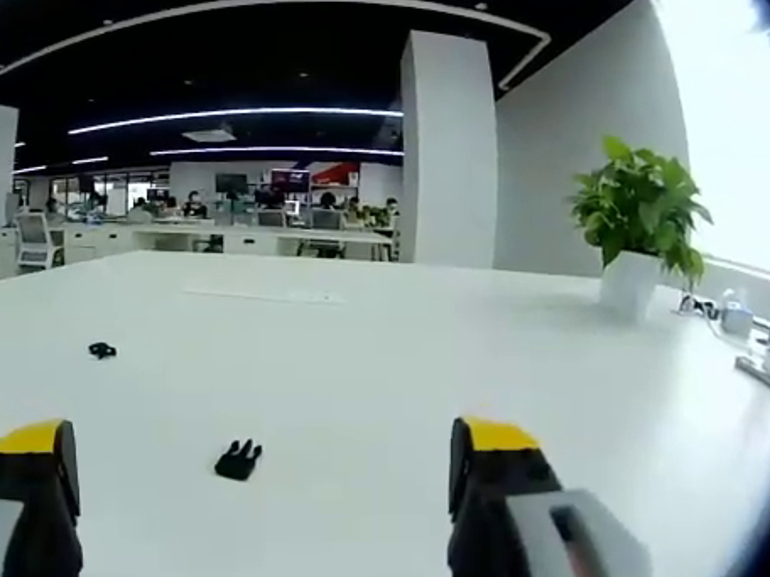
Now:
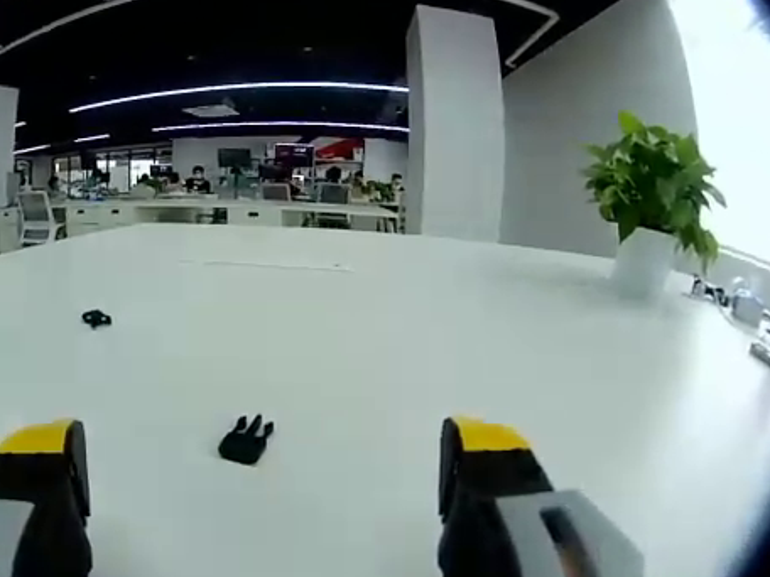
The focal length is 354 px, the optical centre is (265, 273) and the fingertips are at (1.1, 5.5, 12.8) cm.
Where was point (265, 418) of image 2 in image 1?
[255, 442]
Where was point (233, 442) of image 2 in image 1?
[228, 462]
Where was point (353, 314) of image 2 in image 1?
[342, 346]
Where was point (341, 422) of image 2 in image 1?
[325, 446]
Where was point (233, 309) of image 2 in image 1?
[229, 341]
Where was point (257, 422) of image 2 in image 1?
[248, 445]
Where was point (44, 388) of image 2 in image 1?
[48, 409]
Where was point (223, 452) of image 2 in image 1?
[219, 471]
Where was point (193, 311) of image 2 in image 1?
[191, 343]
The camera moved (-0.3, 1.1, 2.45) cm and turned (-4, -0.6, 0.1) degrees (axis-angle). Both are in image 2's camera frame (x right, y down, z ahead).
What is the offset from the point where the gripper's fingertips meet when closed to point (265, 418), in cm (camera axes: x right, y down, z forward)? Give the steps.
Match in image 1: (255, 442)
Lens distortion: small
Corrected for the turn = (255, 442) rotated by (4, 0.6, -0.1) degrees = (259, 413)
Parallax in x = 259 − 265 = -6 px, too small to triangulate
Depth ≈ 18.9 cm
Right of the camera ≈ 0.0 cm
Down from the camera ≈ 8.2 cm
Offset = (right, down, depth) − fingertips = (0.0, 8.2, 18.9) − (1.1, 5.5, 12.8) = (-1.1, 2.7, 6.1) cm
Between the fingers? no
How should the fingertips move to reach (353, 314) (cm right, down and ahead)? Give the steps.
Match in image 1: (342, 346)
Lens distortion: small
Corrected for the turn = (342, 346) rotated by (4, 0.6, -0.1) degrees = (345, 321)
Parallax in x = 345 − 353 = -8 px, too small to triangulate
Depth ≈ 35.6 cm
Right of the camera ≈ 9.1 cm
Down from the camera ≈ 4.3 cm
Offset = (right, down, depth) − fingertips = (9.1, 4.3, 35.6) − (1.1, 5.5, 12.8) = (8.0, -1.2, 22.8) cm
Between the fingers? no
